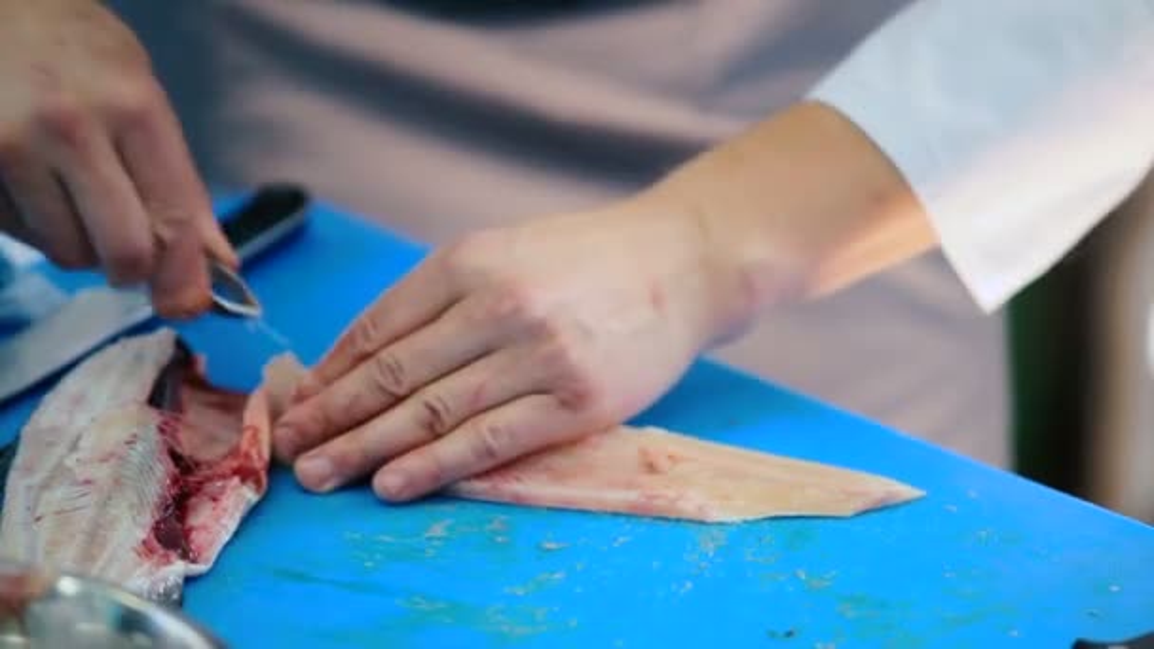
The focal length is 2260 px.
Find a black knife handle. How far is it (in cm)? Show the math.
Pixel: (266, 219)
Edges: (230, 241), (306, 190)
Span in the image = √((306 − 230)² + (241 − 190)²) = 92 px
Real span ≈ 4.5 cm
Depth = focal length × real span ÷ span in the image = 2260 × 4.5 ÷ 92 = 110.5 cm
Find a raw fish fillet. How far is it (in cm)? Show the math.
Pixel: (669, 477)
Edges: (270, 380), (919, 494)
Span in the image = √((919 − 270)² + (494 − 380)²) = 659 px
Real span ≈ 25.9 cm
Depth = focal length × real span ÷ span in the image = 2260 × 25.9 ÷ 659 = 88.8 cm
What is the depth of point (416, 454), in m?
0.89
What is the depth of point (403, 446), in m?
0.91
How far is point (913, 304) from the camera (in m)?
1.12
